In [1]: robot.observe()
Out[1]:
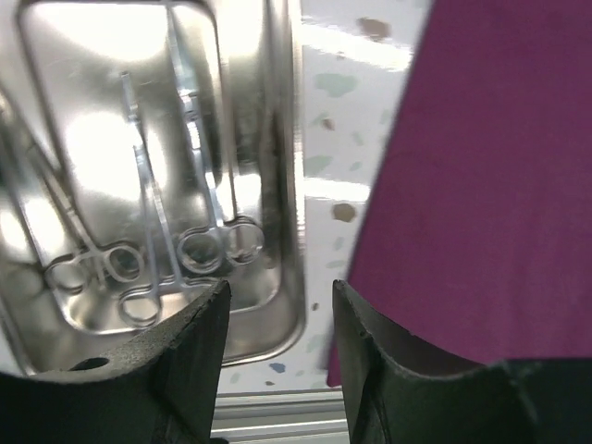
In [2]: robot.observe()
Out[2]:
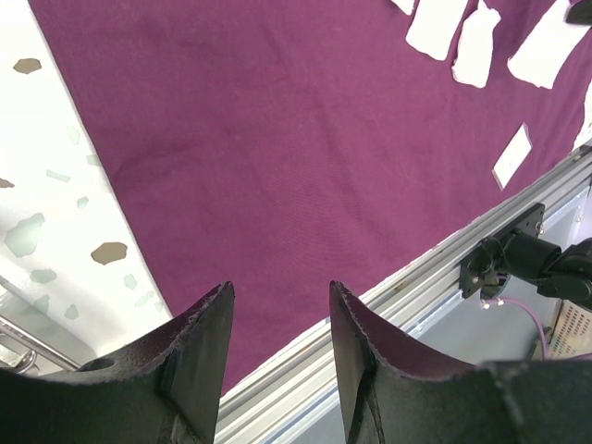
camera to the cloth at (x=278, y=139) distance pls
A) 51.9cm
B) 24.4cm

B

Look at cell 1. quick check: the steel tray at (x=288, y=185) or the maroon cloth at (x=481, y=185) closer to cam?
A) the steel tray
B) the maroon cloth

A

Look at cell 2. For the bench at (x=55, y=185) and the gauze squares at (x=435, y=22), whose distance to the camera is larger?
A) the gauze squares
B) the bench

A

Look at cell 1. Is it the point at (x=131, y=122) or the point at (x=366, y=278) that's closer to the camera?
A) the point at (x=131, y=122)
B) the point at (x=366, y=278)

A

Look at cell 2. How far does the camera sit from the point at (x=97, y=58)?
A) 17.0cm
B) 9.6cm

A

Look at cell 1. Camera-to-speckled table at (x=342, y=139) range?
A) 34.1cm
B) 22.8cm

B

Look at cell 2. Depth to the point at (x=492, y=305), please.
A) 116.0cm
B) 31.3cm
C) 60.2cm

C

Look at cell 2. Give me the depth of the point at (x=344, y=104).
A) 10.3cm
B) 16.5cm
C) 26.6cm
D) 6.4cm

C

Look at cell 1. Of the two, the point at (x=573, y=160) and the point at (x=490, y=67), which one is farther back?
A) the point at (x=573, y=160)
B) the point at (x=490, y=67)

A

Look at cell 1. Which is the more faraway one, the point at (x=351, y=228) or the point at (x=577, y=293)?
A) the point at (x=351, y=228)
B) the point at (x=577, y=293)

B

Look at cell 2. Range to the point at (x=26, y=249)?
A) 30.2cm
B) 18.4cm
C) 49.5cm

B

